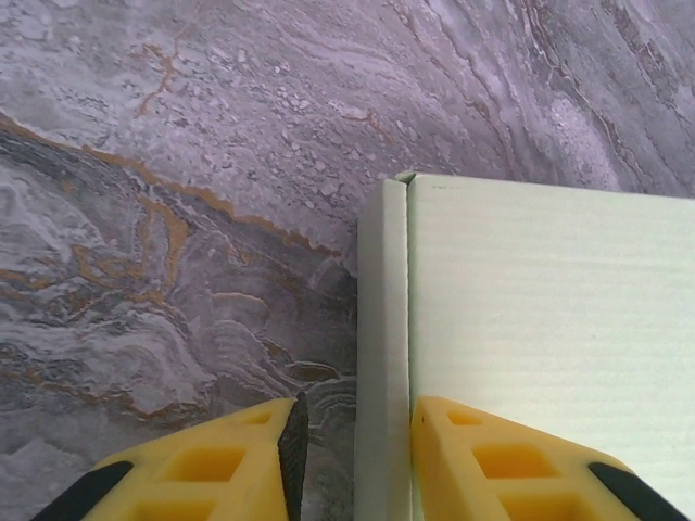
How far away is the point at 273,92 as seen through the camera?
127 millimetres

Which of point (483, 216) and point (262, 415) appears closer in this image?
point (262, 415)

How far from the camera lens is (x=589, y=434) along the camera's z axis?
11.0 cm

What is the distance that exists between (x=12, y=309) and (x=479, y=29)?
0.200 meters

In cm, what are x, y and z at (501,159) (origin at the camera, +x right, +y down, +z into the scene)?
(6.5, -4.5, 18.6)

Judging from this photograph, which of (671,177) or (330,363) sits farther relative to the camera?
(671,177)

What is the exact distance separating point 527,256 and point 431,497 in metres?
0.064

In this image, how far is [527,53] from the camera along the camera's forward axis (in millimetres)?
210

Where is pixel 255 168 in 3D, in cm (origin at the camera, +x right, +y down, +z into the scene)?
(-2.8, -2.6, 12.1)

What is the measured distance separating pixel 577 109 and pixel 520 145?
0.064m

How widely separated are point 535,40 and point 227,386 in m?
0.220

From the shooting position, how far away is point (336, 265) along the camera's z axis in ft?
0.431

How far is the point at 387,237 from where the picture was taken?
0.338ft

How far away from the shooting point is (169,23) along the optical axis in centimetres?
11.2

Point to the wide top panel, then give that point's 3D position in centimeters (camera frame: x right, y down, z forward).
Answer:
[543,315], at (5.0, 1.4, 11.0)

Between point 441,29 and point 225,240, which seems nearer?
point 225,240

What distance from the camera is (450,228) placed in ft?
0.351

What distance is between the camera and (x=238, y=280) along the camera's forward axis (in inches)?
4.48
